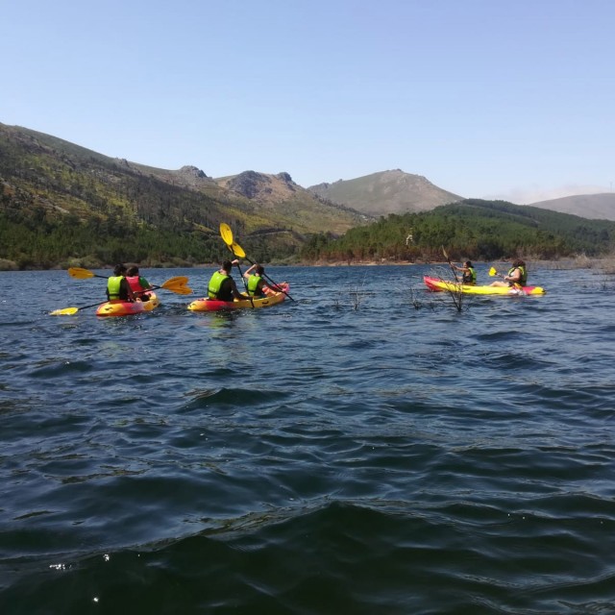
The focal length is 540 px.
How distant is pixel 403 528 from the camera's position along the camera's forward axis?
4.12m

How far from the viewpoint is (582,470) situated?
5.20m

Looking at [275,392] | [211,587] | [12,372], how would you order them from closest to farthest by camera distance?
[211,587] < [275,392] < [12,372]

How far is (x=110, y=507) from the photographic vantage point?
14.8 ft

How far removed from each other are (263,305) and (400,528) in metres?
18.2

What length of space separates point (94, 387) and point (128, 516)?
499 centimetres

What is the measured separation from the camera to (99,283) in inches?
2094

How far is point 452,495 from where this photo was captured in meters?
4.73

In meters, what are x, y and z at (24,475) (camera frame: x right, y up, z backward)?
(-2.73, -1.62, -5.18)

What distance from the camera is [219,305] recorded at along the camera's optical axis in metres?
19.9

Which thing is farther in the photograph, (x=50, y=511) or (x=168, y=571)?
(x=50, y=511)

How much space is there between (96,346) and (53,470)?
8.31 m

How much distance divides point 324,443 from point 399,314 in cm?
1404

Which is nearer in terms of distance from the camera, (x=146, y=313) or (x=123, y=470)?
(x=123, y=470)

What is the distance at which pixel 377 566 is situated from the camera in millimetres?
3662

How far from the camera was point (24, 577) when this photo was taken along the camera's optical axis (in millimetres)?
3463

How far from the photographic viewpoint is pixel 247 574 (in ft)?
11.7

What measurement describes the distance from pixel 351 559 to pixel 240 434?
114 inches

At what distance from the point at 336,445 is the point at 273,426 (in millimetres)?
1070

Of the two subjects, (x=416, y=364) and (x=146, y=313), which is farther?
(x=146, y=313)

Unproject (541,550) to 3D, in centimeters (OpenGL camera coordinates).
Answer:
(166, -172, -380)

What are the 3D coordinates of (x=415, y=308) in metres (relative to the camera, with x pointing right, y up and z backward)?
(4.27, -0.06, -21.17)

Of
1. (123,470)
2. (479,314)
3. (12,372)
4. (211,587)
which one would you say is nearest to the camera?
(211,587)
